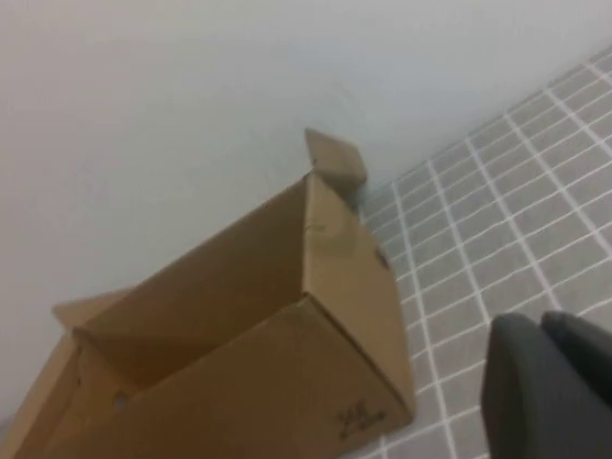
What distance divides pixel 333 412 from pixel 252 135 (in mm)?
410

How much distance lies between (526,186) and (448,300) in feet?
0.466

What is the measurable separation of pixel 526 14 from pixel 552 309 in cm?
38.2

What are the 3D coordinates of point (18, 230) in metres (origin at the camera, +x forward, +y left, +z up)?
(0.839, 0.369, -0.001)

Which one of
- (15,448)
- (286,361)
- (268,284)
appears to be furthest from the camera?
(268,284)

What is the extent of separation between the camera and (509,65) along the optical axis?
0.736m

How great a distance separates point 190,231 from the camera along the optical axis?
839 mm

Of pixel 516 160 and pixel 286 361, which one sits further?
pixel 516 160

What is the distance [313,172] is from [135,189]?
1.040 feet

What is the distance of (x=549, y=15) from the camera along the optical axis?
0.712 m

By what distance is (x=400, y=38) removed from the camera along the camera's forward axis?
0.723 meters

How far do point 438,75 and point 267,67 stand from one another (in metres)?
0.189

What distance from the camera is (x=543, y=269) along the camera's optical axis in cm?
50.0

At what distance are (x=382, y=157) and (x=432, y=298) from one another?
27.3 centimetres

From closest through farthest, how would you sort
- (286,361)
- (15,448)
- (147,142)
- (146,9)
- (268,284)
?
1. (286,361)
2. (15,448)
3. (268,284)
4. (146,9)
5. (147,142)

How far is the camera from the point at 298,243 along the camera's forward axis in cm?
60.8

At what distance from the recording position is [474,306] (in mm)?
515

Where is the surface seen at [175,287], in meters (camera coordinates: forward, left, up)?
(0.634, 0.127, -0.056)

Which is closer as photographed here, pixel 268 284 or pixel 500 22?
pixel 268 284

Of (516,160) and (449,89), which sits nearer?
(516,160)

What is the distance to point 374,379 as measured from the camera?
436mm

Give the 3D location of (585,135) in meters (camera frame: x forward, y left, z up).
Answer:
(0.614, -0.251, 0.085)

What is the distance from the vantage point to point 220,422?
1.484ft
